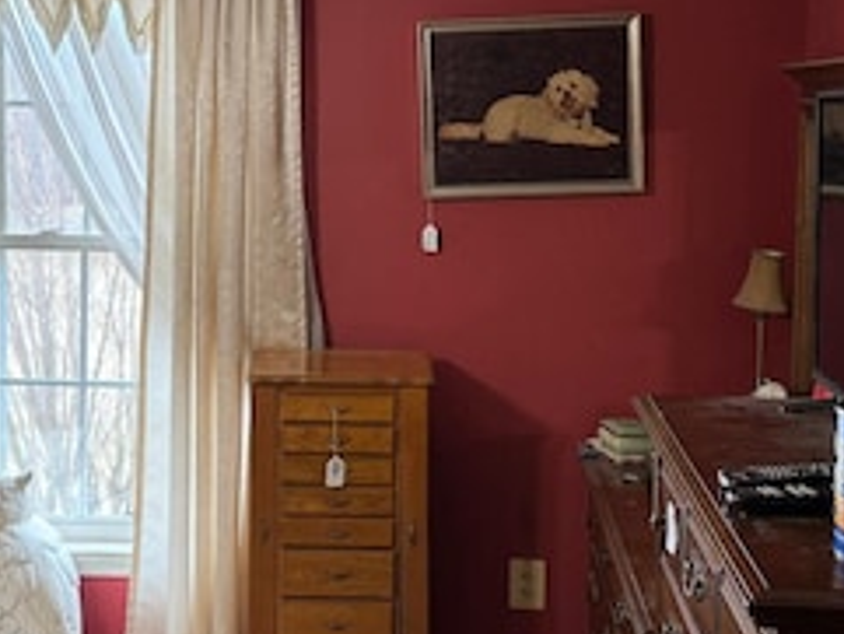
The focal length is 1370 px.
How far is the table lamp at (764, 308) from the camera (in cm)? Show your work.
Endpoints: (758, 248), (764, 393)
True size ≈ 35.2 cm
Size in pixels = √((764 - 758)² + (393 - 248)²) = 145 px
Distance = focal length × true size / size in pixels = 1370 × 35.2 / 145 = 332.6 cm
